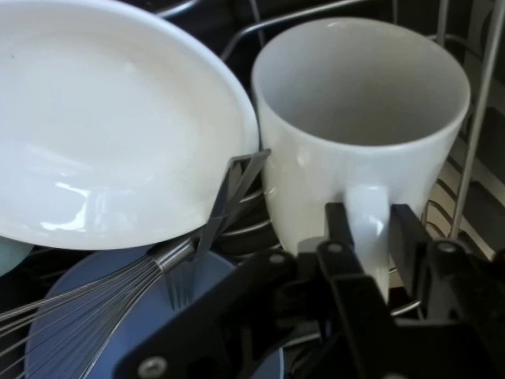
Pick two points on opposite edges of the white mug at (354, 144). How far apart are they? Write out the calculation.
Actual size ≈ 8.5 cm
Edges: (255, 102), (435, 180)
Size in the image = √((435 − 255)² + (180 − 102)²) = 196 px
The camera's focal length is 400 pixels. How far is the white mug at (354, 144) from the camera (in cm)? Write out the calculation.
Depth = focal length × actual size ÷ size in the image = 400 × 8.5 ÷ 196 = 17.3 cm
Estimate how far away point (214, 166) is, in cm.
19.4
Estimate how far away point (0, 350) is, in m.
0.248
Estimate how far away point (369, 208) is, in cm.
16.1
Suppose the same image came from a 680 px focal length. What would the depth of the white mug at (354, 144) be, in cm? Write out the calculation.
Depth = focal length × actual size ÷ size in the image = 680 × 8.5 ÷ 196 = 29.5 cm
